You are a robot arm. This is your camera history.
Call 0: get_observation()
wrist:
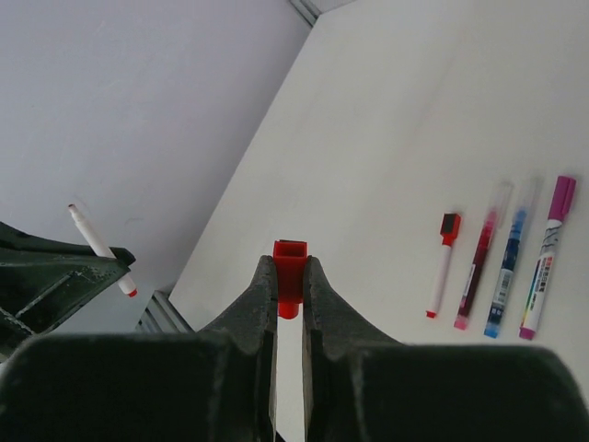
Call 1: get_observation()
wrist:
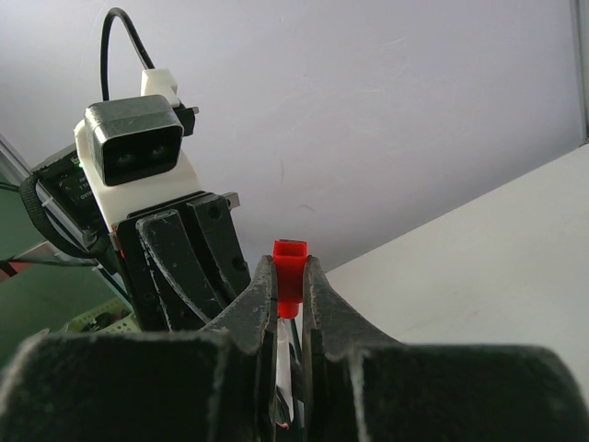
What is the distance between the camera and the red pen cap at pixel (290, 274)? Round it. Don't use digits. Fourteen centimetres.
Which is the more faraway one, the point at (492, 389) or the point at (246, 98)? The point at (246, 98).
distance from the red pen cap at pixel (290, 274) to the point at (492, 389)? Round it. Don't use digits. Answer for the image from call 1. Eleven centimetres.
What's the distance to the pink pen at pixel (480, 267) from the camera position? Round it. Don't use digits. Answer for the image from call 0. Thirty-two centimetres.
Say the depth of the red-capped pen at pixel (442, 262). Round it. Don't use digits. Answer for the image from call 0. Thirty-five centimetres.
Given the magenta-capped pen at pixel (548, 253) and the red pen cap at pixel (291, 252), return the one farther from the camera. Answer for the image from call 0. The magenta-capped pen.
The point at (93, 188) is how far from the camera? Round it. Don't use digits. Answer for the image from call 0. Sixty-eight centimetres.
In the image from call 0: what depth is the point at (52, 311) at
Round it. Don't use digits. Twenty-six centimetres.
